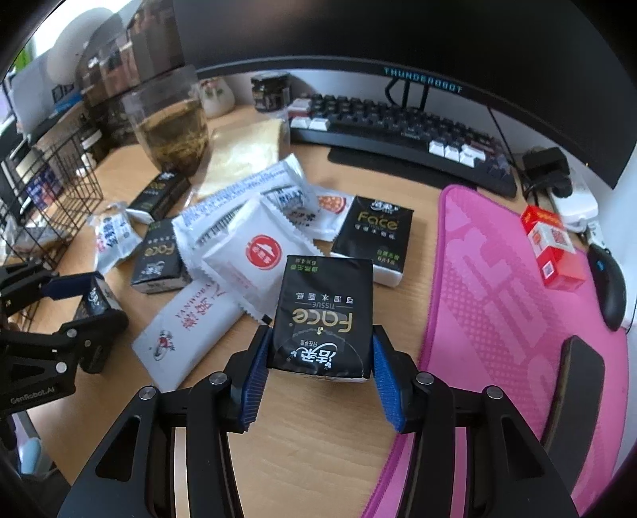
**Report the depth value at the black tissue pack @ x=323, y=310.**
That's 0.11 m.

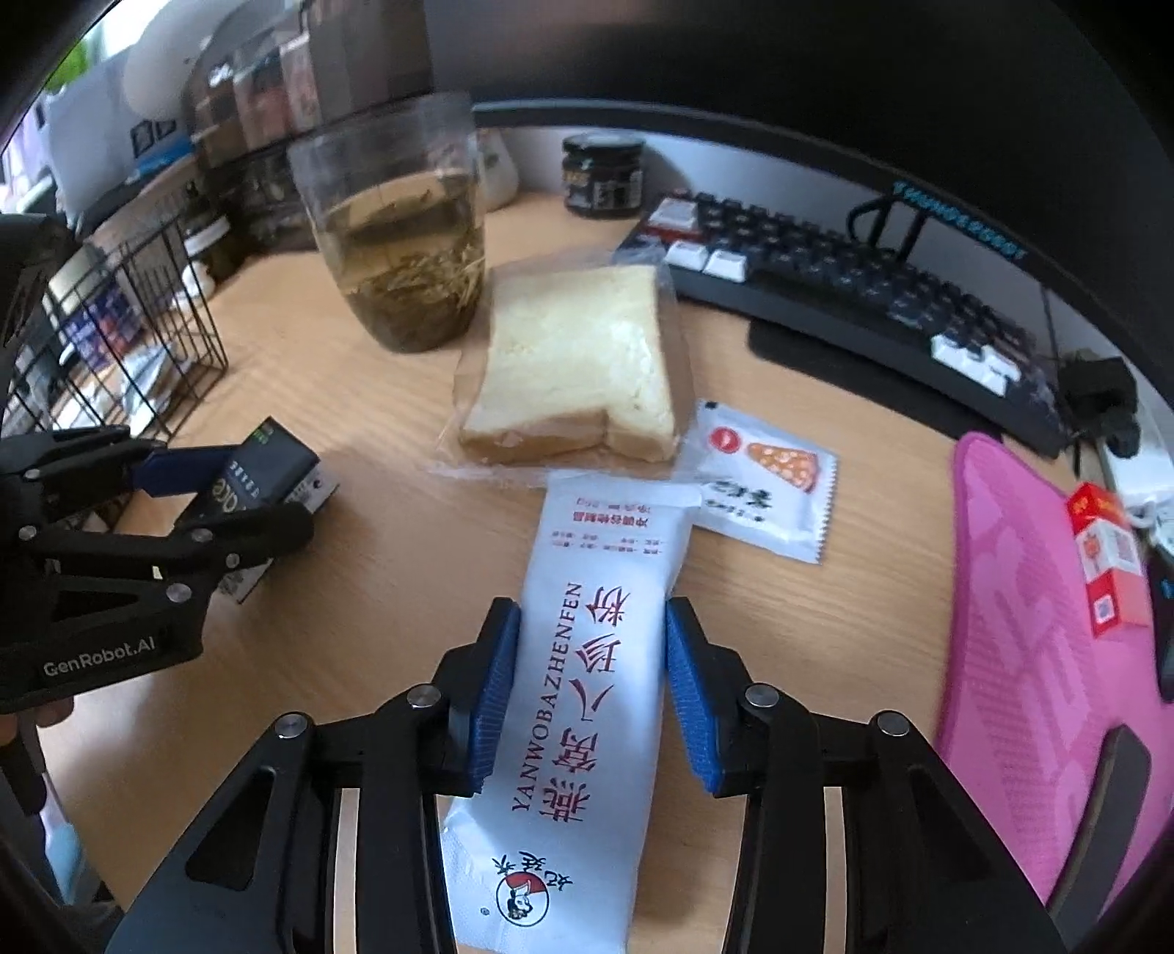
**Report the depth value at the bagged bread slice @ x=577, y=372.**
That's 0.17 m.

